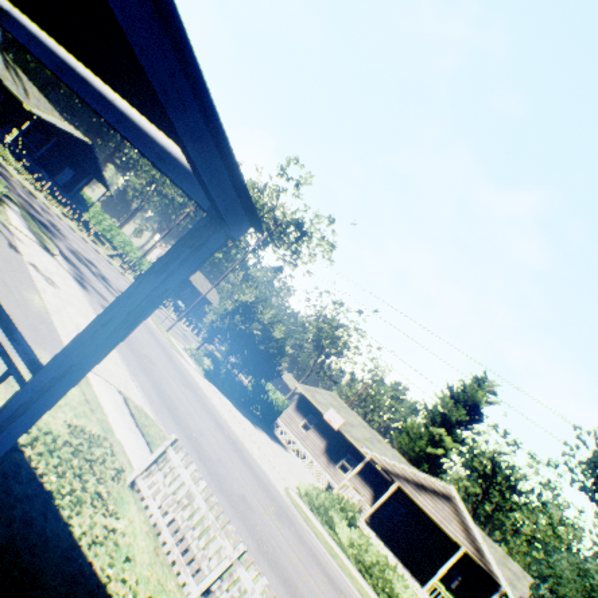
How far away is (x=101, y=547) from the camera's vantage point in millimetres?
5808

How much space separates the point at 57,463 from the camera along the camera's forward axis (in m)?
6.46

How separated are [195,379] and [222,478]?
12.2m

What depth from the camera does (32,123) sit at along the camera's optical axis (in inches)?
1570

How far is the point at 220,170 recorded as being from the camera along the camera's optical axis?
327 cm

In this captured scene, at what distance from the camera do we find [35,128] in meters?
44.4

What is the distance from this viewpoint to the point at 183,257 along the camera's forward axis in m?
3.83

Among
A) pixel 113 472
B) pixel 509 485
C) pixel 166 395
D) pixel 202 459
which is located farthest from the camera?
pixel 509 485

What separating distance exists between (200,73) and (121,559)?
6.57m

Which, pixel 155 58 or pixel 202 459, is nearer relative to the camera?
pixel 155 58

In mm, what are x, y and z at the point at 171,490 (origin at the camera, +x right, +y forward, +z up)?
(-2363, 7612, -3557)

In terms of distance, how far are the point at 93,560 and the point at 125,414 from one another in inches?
212

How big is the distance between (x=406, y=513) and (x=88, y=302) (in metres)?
27.4

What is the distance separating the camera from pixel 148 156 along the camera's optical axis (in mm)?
4431

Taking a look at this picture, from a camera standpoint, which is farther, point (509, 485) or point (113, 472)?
point (509, 485)

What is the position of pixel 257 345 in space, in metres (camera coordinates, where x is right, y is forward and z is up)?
(-3.24, 32.54, -3.60)

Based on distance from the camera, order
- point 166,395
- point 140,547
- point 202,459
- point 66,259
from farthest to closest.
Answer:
point 66,259
point 166,395
point 202,459
point 140,547

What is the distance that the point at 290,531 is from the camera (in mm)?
15530

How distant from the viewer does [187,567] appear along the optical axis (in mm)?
6760

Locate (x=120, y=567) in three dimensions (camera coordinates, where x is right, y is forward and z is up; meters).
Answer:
(-2.58, 5.82, -3.88)

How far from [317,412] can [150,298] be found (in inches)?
1451

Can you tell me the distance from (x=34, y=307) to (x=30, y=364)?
911 cm

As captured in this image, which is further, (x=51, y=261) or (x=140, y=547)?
(x=51, y=261)
